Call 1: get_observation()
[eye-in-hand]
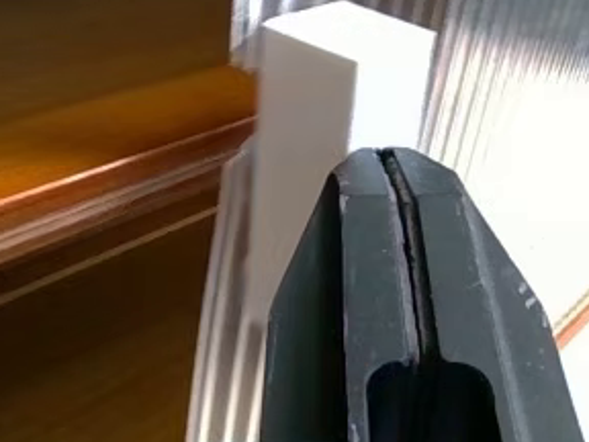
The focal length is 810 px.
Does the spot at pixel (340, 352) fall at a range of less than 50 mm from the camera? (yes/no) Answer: No.
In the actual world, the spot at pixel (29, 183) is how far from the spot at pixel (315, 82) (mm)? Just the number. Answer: 63
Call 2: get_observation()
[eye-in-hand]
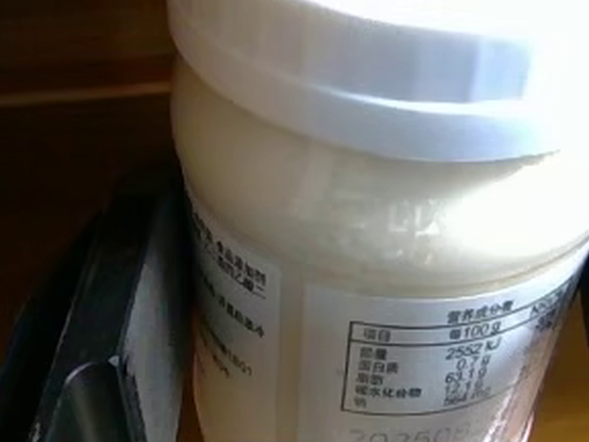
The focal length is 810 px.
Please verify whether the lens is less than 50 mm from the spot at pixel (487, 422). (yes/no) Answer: No.
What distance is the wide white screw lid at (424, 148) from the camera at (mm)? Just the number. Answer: 65
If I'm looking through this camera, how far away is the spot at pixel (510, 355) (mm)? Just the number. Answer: 86
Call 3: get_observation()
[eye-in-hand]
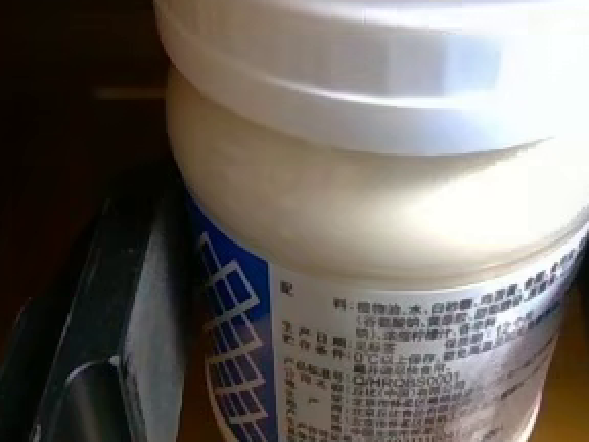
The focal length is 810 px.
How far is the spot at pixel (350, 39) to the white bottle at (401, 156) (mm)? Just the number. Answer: 12
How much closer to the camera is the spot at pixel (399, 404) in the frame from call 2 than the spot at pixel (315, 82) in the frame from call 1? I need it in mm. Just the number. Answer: 28
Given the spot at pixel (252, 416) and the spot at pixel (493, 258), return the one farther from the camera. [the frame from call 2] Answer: spot at pixel (252, 416)
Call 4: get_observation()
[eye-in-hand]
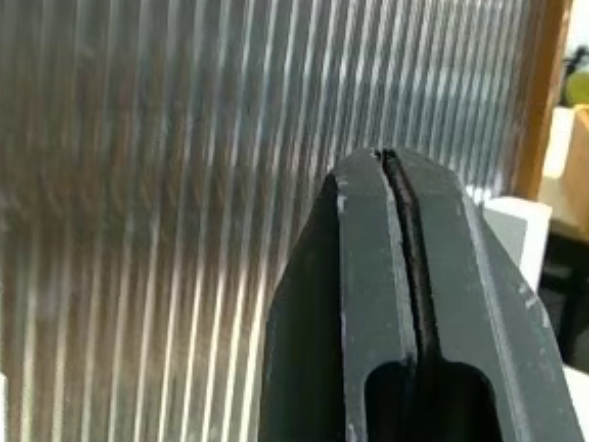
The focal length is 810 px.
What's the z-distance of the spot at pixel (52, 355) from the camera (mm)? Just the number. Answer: 213
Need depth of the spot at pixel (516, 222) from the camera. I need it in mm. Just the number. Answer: 330
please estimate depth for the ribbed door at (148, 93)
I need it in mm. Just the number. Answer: 213
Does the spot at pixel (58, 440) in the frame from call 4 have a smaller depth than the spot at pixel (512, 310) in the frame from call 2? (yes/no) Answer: No.
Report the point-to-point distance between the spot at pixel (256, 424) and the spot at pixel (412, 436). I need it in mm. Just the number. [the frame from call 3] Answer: 19
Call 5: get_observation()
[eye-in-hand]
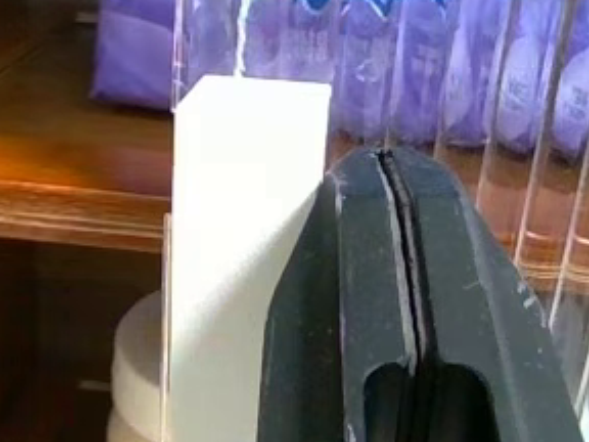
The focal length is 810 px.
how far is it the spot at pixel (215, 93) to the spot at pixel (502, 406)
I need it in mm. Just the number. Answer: 55
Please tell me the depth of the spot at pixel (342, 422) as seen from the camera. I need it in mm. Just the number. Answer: 66
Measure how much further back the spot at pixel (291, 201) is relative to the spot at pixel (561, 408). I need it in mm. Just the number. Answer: 31
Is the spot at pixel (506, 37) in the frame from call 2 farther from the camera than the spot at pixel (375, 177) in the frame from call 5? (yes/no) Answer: No.
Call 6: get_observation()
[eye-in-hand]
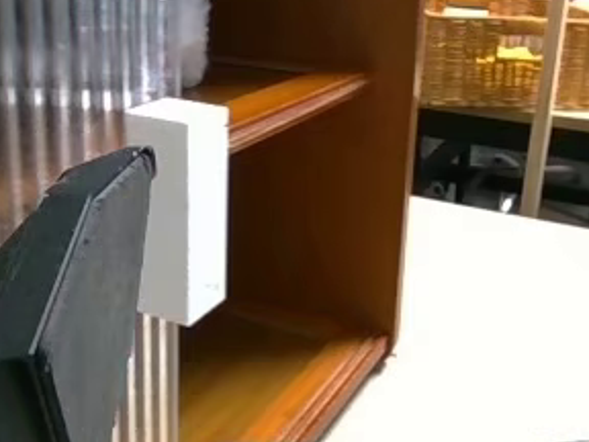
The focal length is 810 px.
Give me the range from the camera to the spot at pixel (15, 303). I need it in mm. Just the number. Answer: 78
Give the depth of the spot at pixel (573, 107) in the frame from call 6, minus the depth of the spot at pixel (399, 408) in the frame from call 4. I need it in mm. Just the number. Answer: 987
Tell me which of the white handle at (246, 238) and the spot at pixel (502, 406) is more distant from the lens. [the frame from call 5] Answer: white handle at (246, 238)
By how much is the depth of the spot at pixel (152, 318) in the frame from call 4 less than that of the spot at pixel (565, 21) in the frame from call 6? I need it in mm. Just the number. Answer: 705
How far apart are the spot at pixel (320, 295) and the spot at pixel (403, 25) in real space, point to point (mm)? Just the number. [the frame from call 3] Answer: 30
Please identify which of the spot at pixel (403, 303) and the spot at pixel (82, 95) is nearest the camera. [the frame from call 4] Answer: spot at pixel (403, 303)
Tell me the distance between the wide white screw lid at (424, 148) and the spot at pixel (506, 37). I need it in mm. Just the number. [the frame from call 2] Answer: 11
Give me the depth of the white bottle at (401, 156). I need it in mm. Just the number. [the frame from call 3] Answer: 68
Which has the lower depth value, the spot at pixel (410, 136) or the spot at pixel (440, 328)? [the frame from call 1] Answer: spot at pixel (440, 328)
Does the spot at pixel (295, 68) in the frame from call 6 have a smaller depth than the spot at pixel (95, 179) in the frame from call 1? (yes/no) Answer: No.
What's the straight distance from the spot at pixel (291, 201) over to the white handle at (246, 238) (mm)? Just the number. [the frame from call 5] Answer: 7
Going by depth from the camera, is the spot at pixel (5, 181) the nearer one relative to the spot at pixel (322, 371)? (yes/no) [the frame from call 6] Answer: Yes.
